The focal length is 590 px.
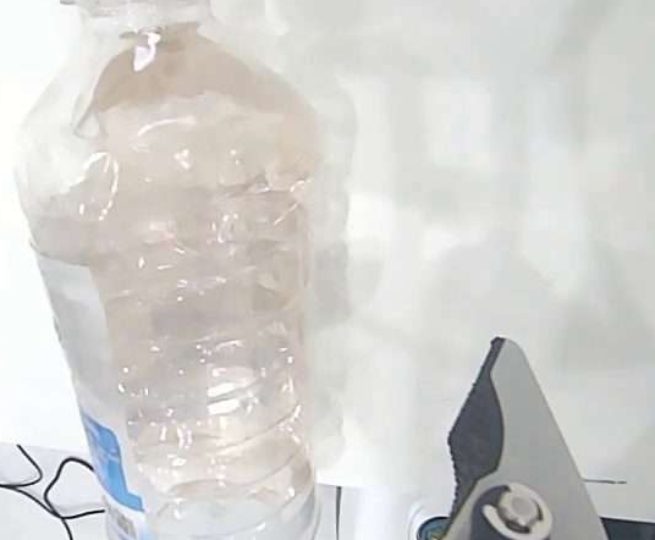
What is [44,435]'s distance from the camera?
21.8cm

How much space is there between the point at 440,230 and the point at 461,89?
3.7cm

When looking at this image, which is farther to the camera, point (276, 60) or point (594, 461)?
point (594, 461)

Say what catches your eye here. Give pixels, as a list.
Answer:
- clear plastic bottle (180, 273)

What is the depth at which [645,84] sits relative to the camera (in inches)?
6.03

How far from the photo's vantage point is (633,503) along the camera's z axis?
0.218m

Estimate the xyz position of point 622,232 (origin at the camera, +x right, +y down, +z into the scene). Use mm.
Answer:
(76, -9, 171)

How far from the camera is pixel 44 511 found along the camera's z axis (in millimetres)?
1149

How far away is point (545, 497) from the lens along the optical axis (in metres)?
0.096

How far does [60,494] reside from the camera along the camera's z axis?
1.118m

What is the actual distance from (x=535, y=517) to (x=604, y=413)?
12.3 cm

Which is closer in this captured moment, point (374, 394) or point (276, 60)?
point (276, 60)

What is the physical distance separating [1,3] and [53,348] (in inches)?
4.49

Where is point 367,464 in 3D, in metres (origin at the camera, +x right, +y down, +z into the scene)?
(0.014, 0.069, 0.209)

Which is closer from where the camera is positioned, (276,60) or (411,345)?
(276,60)

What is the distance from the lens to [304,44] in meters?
0.148

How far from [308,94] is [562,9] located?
5.9 cm

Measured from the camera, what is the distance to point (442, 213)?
0.555ft
